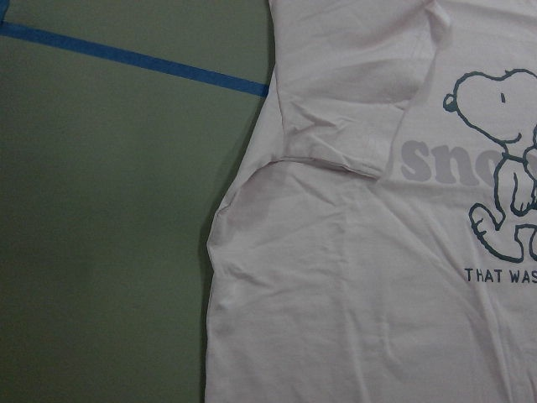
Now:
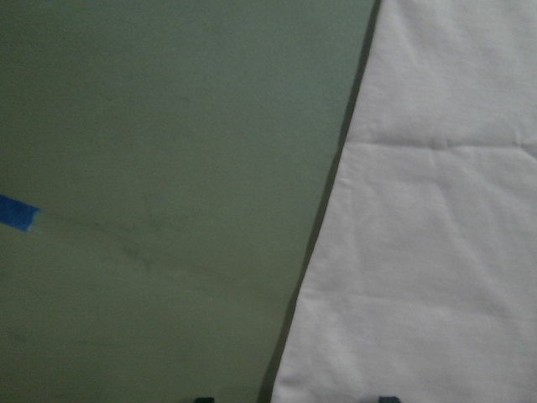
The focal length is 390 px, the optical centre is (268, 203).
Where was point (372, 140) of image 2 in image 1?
out of view
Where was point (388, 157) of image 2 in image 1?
out of view
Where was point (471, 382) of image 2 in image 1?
out of view
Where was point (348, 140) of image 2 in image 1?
out of view
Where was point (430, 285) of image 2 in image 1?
out of view
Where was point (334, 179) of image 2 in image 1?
out of view
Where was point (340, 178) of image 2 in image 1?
out of view
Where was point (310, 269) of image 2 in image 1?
out of view
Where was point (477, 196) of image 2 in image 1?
out of view
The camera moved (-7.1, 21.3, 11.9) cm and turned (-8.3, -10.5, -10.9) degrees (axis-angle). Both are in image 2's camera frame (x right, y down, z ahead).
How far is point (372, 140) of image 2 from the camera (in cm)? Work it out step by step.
Same point in image 1: out of view, so can't triangulate
Depth by eye ≈ 15.5 cm
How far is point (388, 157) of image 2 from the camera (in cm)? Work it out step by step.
Same point in image 1: out of view, so can't triangulate
Depth by eye ≈ 15.6 cm
